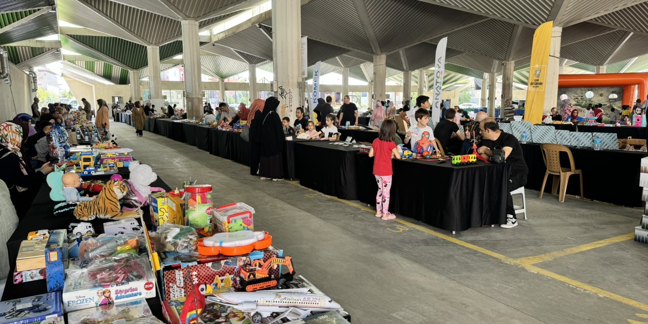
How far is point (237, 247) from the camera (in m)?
2.13
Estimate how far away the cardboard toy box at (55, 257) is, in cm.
193.2
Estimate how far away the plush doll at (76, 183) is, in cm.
318.9
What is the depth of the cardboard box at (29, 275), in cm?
198.5
